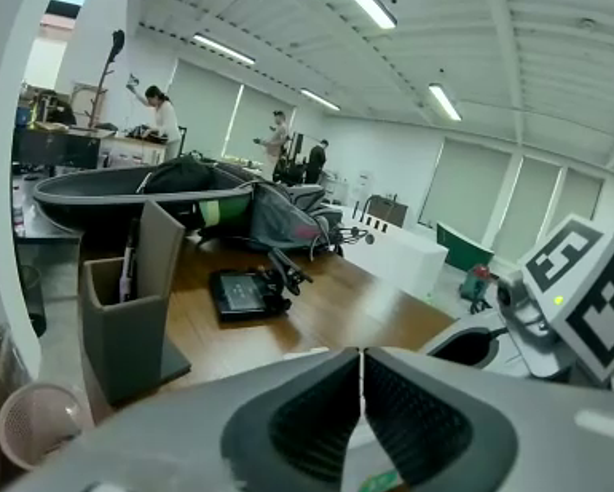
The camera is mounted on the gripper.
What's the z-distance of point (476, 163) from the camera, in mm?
3606 millimeters, roughly.
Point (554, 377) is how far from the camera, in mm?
Roughly 81 millimeters from the viewpoint.
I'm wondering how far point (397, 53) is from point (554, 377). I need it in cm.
They're about 371.1 centimeters apart.
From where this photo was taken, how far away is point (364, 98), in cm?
That's 416.4 centimeters.
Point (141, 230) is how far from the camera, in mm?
About 216 millimeters.
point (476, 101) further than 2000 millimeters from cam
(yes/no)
yes
